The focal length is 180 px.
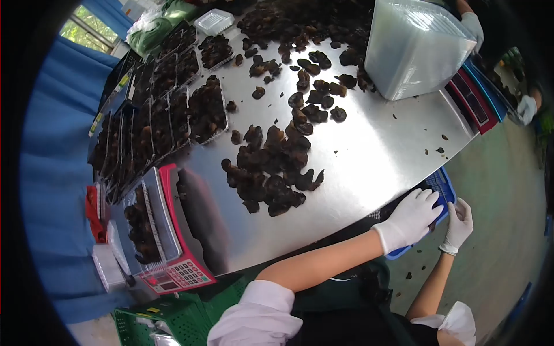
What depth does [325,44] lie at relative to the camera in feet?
1.372

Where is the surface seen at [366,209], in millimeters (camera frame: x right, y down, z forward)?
(156, 68, 332)

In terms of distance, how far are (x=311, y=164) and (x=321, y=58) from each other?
296 mm

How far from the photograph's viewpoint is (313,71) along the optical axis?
0.396 metres

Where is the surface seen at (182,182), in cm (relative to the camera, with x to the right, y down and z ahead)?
(-29.9, 1.8, 42.7)

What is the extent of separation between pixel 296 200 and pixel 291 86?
0.280m

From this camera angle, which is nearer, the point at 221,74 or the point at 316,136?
the point at 316,136

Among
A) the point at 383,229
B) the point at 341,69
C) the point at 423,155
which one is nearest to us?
the point at 383,229

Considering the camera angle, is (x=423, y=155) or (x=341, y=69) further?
(x=341, y=69)

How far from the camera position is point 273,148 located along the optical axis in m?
0.365

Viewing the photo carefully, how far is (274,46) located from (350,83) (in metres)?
0.282

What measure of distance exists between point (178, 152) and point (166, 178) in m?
0.134

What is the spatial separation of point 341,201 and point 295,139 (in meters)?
0.157

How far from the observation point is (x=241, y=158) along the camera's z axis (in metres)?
0.386

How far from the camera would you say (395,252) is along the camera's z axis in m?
0.734

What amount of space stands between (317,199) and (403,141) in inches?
9.47

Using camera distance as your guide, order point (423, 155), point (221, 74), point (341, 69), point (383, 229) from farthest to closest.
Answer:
1. point (221, 74)
2. point (341, 69)
3. point (423, 155)
4. point (383, 229)

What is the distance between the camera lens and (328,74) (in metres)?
0.396

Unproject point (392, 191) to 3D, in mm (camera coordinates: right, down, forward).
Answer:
(216, 32, 328)

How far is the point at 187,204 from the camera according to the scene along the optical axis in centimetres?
41.3

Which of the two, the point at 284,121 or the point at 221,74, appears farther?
the point at 221,74

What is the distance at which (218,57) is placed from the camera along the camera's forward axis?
45.4 centimetres

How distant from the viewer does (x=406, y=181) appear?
1.067 ft
